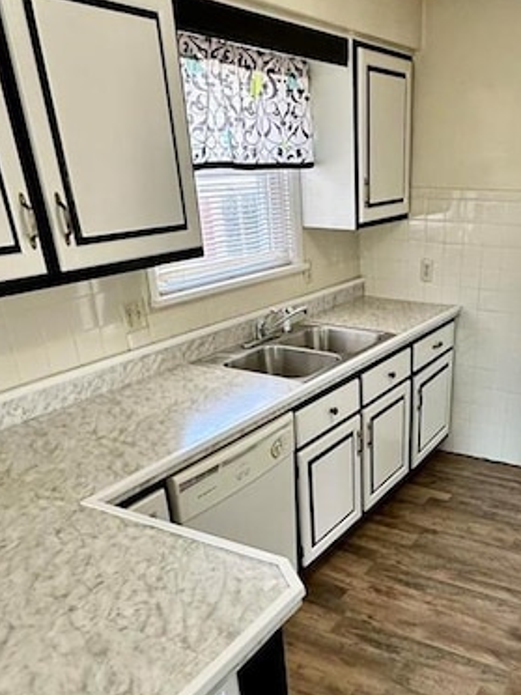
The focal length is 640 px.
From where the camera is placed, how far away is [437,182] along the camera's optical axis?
365cm

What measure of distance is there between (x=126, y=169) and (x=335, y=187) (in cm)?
140

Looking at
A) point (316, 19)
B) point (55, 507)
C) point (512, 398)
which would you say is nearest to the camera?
point (55, 507)

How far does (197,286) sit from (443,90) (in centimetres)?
175

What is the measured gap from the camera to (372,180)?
336 cm

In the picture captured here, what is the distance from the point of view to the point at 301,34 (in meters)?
2.90

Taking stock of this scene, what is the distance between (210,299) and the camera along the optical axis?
9.55 ft

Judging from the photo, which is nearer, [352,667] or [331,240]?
[352,667]

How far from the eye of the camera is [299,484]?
250 cm

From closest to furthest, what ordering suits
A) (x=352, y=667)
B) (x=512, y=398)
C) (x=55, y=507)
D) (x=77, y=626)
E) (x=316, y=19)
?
1. (x=77, y=626)
2. (x=55, y=507)
3. (x=352, y=667)
4. (x=316, y=19)
5. (x=512, y=398)

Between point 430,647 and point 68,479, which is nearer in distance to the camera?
point 68,479

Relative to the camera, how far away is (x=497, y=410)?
11.8 ft

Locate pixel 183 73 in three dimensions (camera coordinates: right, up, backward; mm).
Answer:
(-212, 866, -2522)

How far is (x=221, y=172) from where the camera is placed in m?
3.04

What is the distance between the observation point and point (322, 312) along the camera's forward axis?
354 centimetres

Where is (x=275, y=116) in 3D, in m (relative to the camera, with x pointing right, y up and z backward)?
(0.10, 0.90, -2.99)

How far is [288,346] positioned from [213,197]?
68cm

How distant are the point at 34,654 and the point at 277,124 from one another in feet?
7.93

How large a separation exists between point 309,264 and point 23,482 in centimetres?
208

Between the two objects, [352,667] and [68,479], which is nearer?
[68,479]

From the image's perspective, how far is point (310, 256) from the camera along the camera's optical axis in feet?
11.6

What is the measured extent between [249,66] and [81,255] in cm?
123

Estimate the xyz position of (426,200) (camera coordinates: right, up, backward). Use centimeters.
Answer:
(94, 77, -369)
